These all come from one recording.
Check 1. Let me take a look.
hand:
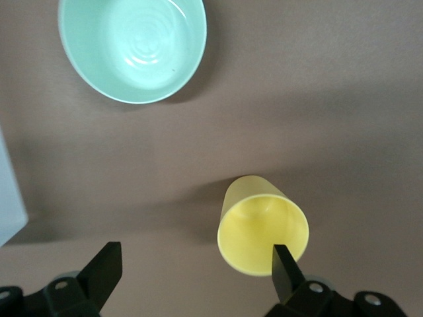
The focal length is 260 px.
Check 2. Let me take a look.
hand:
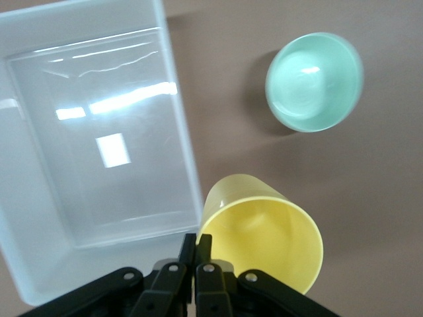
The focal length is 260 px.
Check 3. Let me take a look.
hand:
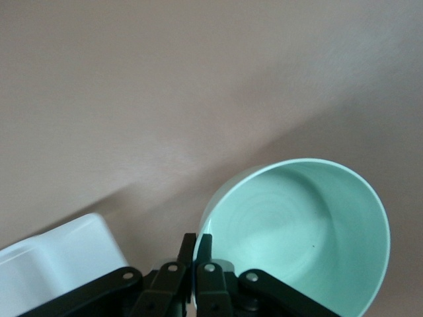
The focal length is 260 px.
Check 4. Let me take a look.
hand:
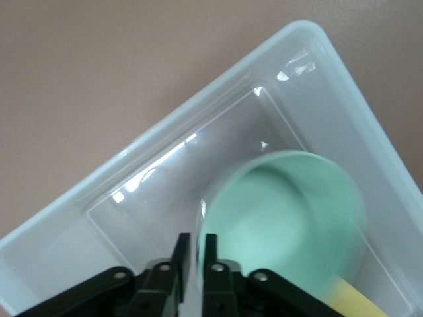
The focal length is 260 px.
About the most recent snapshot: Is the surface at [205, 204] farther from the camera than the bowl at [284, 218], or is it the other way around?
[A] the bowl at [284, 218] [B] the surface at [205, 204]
B
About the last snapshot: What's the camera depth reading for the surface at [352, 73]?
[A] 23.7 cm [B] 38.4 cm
A
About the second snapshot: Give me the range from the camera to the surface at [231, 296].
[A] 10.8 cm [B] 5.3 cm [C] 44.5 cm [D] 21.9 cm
A
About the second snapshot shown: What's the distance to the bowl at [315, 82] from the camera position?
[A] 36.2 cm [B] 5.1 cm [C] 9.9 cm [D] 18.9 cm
A
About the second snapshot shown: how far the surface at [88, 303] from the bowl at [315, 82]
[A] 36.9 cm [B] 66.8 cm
A
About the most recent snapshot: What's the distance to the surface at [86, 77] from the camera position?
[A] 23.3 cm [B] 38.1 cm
A
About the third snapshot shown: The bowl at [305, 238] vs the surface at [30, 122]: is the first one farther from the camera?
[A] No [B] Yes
A
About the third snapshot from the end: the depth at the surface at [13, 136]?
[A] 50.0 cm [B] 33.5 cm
B
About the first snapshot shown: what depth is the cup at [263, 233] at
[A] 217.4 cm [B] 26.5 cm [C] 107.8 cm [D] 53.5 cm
B
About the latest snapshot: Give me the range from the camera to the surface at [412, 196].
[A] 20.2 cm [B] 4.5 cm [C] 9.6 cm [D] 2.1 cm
A
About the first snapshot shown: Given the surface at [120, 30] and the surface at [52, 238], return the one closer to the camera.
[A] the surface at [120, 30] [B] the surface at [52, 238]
A
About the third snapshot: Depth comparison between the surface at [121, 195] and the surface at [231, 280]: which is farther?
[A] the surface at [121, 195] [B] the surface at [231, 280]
A
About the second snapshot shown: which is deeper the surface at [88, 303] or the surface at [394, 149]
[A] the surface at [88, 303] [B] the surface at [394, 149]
B
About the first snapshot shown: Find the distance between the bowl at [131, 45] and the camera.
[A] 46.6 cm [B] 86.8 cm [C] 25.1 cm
C
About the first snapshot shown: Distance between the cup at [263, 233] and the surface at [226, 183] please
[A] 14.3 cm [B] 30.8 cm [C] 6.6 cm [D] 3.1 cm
C
